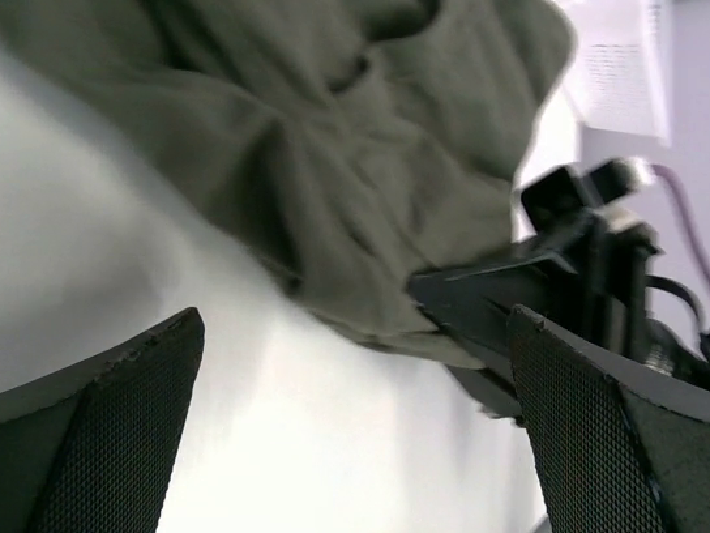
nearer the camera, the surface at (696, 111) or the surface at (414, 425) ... the surface at (414, 425)
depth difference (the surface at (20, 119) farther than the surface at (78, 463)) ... 0.028 m
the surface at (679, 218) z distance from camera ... 0.694 m
